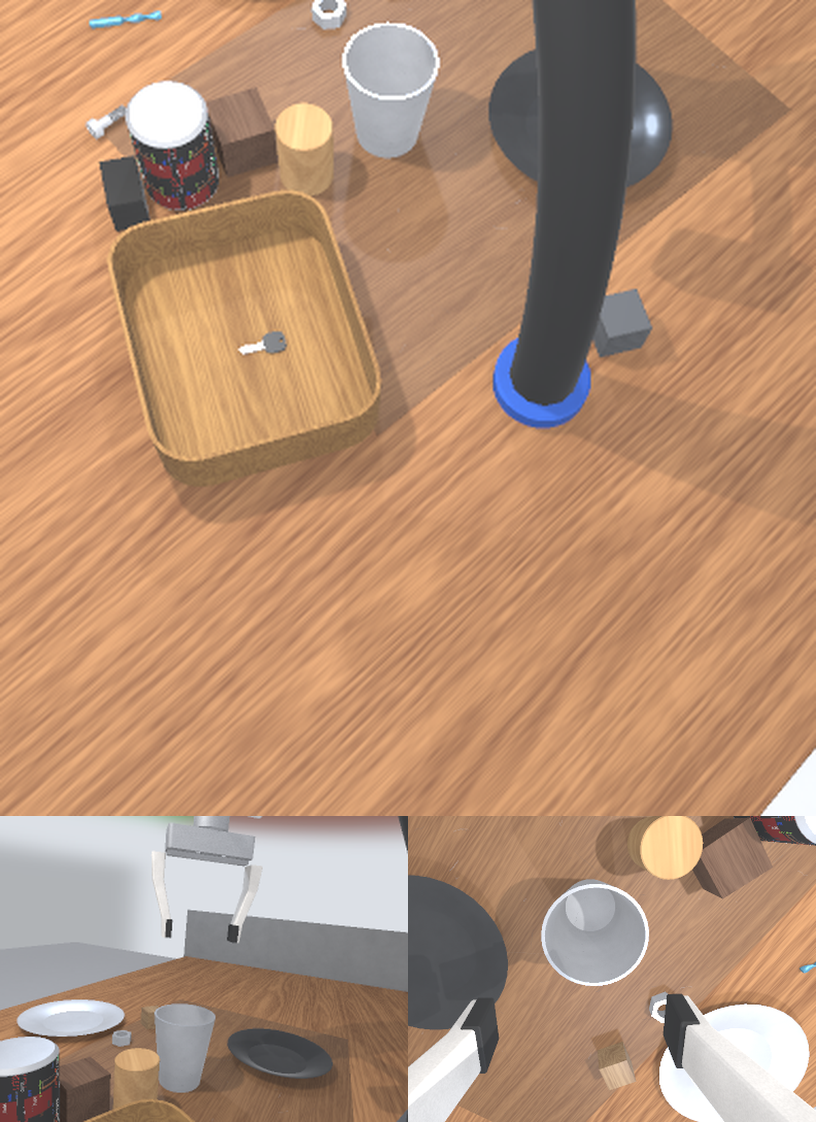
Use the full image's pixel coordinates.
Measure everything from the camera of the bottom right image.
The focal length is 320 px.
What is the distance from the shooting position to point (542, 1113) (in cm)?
49.3

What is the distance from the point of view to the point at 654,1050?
463 mm

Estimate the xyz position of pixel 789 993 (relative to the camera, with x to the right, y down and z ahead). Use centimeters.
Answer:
(23.2, 3.1, 44.5)

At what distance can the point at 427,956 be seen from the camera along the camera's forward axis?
14.43 inches

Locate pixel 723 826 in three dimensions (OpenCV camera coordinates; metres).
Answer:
(0.111, -0.146, 0.324)

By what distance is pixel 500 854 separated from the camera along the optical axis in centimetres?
33.1

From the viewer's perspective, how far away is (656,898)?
0.371 m

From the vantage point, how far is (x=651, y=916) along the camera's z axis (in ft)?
1.244

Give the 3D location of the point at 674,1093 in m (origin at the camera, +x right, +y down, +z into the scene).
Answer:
(0.087, 0.177, 0.482)

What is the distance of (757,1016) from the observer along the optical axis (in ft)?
1.442

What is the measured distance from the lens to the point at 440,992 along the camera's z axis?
387 millimetres

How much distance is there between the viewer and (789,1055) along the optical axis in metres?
0.474
